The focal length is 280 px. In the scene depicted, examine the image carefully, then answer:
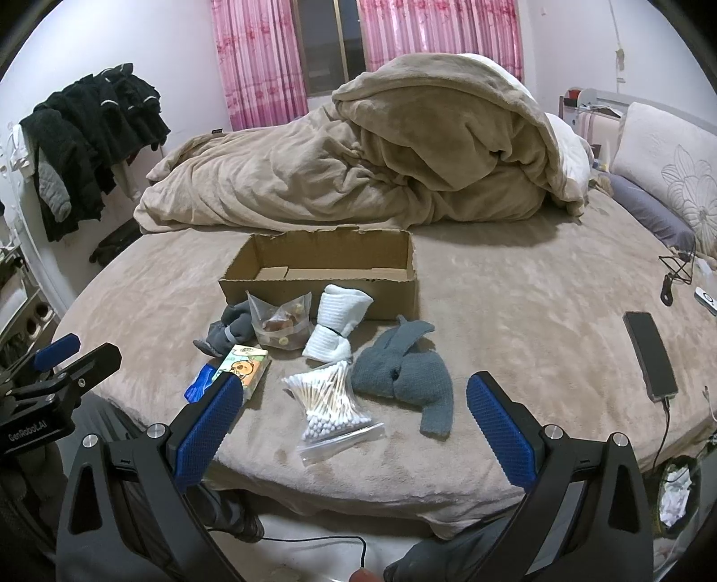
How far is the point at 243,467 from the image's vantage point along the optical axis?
23.4 cm

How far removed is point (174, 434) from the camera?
0.06 metres

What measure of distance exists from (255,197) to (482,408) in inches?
23.31

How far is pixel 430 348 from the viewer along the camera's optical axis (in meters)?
0.31

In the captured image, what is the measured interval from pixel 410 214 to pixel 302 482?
48.3 centimetres

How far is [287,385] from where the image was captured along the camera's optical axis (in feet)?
0.90

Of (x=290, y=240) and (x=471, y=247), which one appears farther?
(x=471, y=247)

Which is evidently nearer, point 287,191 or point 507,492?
point 507,492

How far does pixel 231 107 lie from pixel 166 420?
323.0 centimetres

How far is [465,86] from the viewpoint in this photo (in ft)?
0.97

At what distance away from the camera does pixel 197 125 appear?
2.03 meters

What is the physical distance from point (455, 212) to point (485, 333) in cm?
30.3

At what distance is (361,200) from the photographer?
51.8cm

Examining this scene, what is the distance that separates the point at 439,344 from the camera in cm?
30.9

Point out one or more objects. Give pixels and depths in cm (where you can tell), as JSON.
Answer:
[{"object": "phone", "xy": [650, 354]}, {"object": "open cardboard box", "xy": [323, 269], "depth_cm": 44.1}, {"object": "tissue pack", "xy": [244, 365], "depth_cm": 27.9}, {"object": "blue packet", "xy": [202, 385]}, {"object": "remote", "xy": [706, 302]}, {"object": "clear snack bag", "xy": [282, 320]}]

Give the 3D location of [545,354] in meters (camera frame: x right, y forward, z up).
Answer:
(0.231, 0.270, -0.075)

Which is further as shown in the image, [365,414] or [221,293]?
[221,293]

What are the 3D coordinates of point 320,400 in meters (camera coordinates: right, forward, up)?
(-0.033, 0.250, -0.103)
